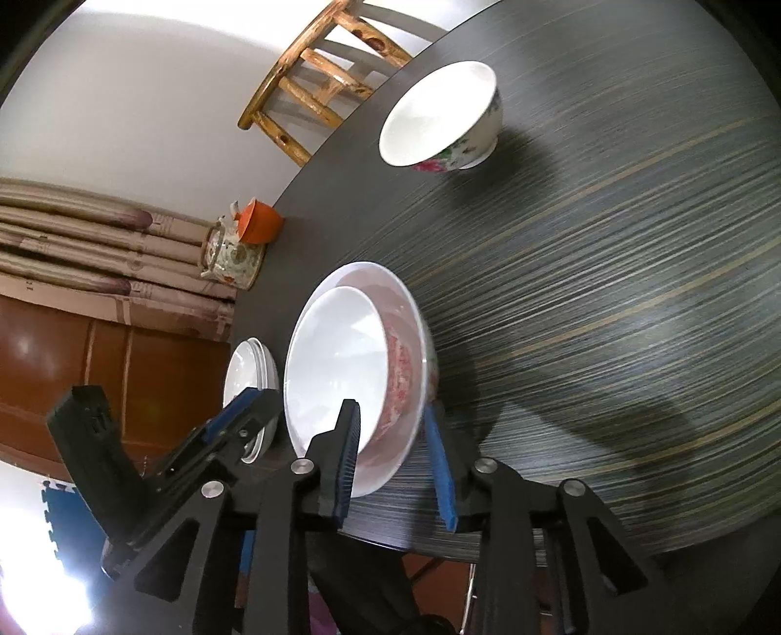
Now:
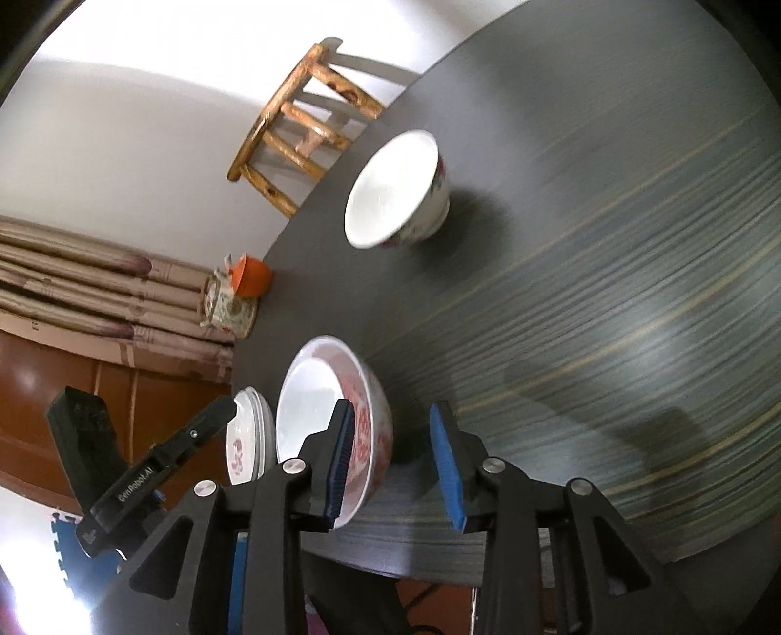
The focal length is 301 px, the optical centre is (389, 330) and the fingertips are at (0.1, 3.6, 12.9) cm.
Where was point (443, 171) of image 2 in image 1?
[499, 96]
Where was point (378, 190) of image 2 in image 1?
[417, 120]
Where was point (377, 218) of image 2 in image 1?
[419, 142]
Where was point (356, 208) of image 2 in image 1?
[392, 135]
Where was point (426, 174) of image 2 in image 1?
[481, 97]
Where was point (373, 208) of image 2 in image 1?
[413, 135]
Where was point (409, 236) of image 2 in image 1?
[458, 159]
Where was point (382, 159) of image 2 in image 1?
[423, 89]
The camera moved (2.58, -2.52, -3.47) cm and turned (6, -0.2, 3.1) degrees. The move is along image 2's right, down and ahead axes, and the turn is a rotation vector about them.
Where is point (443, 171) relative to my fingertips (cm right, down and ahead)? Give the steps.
Same point in image 1: (499, 96)
Lens distortion: too large to triangulate
Depth by eye ~ 19.7 cm
Right of the camera ~ 4.0 cm
Down from the camera ~ -11.8 cm
From the fingertips = (right, down, depth) - fingertips = (4.0, -11.8, 19.7) - (0.1, 3.6, 12.9) = (3.9, -15.4, 6.8) cm
Is that point where the fingertips would close? no
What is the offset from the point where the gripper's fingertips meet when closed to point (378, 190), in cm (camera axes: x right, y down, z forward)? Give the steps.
Same point in image 1: (417, 120)
Lens distortion: too large to triangulate
Depth by eye ~ 26.1 cm
Right of the camera ~ -1.1 cm
Down from the camera ~ -13.2 cm
From the fingertips = (right, down, depth) - fingertips = (-1.1, -13.2, 26.1) - (0.1, 3.6, 12.9) = (-1.2, -16.8, 13.2) cm
Is that point where the fingertips would close? no
